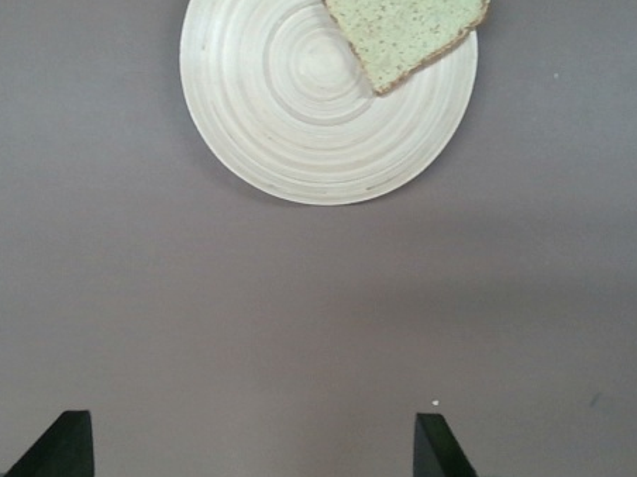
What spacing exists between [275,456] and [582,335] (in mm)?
390

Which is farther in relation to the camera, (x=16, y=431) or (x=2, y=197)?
(x=16, y=431)

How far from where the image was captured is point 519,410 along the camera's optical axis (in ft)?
2.16

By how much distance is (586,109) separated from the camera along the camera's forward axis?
2.000 feet

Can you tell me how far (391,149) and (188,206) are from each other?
0.23 meters

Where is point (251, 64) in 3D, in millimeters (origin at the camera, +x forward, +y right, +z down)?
(585, -72, -188)

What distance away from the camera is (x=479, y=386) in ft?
2.14

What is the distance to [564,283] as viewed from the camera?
63.6 cm

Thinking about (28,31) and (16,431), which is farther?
(16,431)

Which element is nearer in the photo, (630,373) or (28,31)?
(28,31)

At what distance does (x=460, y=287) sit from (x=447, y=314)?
0.03 m

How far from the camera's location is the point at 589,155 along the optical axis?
61.6 centimetres

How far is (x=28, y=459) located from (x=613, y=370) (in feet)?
2.23

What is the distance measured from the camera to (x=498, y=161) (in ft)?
2.03

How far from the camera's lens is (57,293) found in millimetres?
625

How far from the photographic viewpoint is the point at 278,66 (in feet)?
1.93

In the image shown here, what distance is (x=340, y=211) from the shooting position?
2.044 ft

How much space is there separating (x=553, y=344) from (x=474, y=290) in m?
0.11

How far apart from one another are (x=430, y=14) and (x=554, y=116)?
18.3cm

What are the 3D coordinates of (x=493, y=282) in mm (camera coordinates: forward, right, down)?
(636, 200, 50)

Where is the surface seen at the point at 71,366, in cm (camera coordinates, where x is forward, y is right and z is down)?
(63.8, -29.7, 15.4)
